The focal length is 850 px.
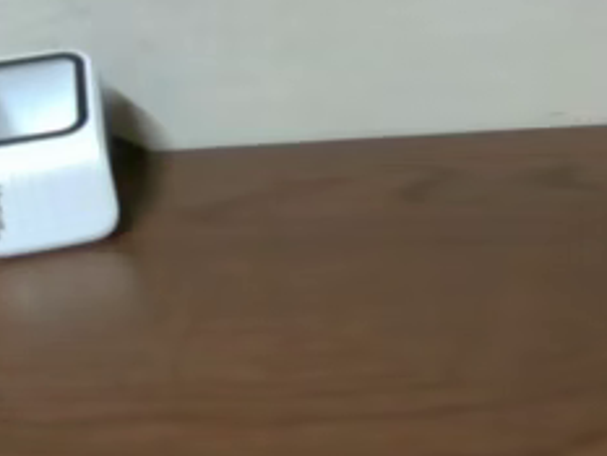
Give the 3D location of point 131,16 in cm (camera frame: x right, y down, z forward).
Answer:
(-11.2, -13.9, 57.4)

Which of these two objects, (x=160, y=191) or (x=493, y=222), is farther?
(x=160, y=191)

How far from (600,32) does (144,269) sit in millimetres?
326

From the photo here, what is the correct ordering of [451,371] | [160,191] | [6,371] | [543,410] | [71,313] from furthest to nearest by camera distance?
[160,191] → [71,313] → [6,371] → [451,371] → [543,410]

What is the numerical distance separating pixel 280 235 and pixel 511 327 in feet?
0.518

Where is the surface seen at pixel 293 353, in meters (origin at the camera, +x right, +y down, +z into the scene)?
(-0.004, 0.059, 0.396)

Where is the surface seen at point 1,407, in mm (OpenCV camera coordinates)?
(-135, 81, 389)

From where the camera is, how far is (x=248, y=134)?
60.7 cm

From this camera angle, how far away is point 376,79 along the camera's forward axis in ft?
1.889

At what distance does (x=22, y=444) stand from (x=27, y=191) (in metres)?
0.164

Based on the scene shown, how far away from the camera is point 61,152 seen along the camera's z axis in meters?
0.482

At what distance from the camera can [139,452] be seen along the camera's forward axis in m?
0.351

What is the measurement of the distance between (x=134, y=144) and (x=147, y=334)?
0.230 meters

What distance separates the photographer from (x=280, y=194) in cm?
54.1

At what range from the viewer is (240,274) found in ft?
1.513

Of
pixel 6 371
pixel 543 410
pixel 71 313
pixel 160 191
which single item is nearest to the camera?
pixel 543 410

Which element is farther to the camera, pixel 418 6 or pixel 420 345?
pixel 418 6

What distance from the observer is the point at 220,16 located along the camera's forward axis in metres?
0.567

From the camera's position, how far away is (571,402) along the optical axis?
1.111 feet

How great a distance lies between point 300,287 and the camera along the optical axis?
0.443m

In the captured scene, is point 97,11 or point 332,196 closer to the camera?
point 332,196

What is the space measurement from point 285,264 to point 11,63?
0.731ft

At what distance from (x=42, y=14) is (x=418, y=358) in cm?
36.1
